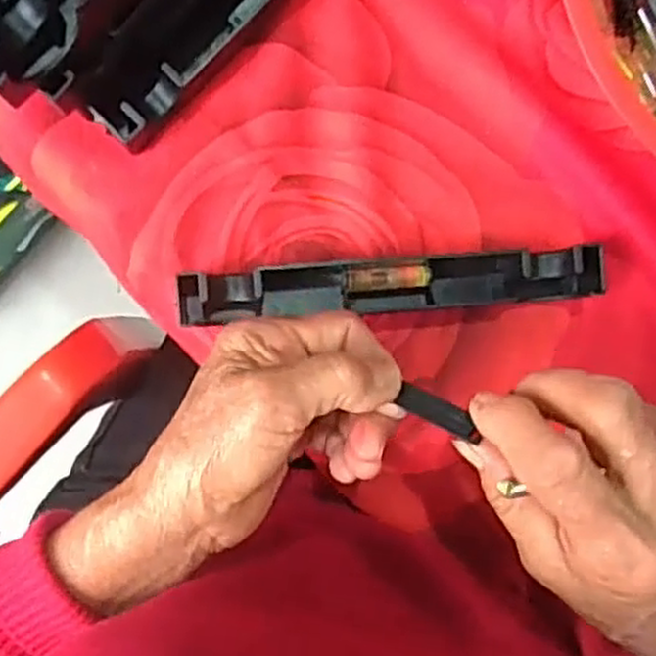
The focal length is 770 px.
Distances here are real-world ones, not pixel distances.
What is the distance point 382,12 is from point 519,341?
0.171 metres

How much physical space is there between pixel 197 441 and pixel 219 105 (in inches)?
6.95

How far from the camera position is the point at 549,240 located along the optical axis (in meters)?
0.387

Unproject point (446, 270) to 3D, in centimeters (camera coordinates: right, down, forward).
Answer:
(5.7, -2.7, 37.6)

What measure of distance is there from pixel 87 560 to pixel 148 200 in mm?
172

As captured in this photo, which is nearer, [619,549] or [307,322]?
[619,549]

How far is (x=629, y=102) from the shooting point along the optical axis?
0.321 m

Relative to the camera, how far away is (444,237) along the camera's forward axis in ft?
1.261

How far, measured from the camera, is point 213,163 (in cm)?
36.8

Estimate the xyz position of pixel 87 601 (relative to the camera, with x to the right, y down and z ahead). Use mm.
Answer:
(-89, 101, 277)

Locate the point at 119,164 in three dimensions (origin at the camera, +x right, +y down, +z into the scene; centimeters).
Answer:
(-9.7, -7.5, 36.5)

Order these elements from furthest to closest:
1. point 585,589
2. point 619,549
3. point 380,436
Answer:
point 380,436, point 585,589, point 619,549

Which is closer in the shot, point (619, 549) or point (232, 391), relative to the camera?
point (619, 549)

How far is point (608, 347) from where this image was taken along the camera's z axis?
39.0 centimetres

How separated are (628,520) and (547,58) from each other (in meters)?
0.244

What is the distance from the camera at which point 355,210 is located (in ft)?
1.233

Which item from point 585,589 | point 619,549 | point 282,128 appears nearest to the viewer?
point 619,549

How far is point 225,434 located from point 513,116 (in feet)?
0.728

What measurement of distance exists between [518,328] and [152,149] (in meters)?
0.196

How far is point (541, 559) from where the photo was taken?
10.59 inches

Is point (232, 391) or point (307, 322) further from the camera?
point (307, 322)

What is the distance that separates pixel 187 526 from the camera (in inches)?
10.71

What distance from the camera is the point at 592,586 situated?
0.254 m
